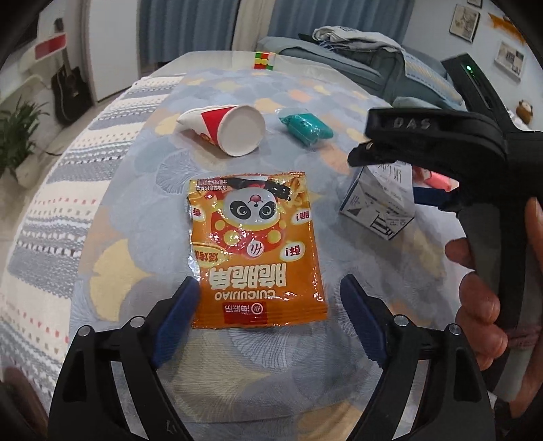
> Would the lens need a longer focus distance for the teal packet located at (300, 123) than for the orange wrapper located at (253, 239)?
yes
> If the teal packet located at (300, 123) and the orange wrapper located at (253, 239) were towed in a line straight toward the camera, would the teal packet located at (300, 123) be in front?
no
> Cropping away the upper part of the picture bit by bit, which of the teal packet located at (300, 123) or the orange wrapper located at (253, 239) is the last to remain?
the orange wrapper
